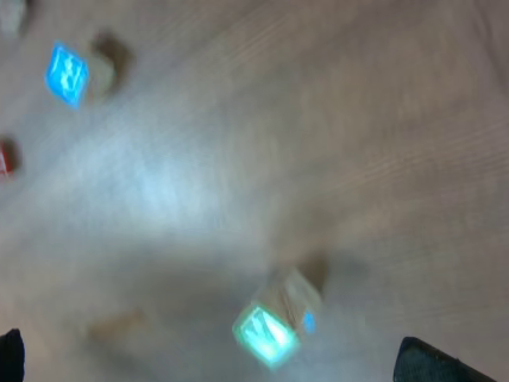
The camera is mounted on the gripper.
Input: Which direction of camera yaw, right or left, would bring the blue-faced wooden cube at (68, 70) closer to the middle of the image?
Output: left
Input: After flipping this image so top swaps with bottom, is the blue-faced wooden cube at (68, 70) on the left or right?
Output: left
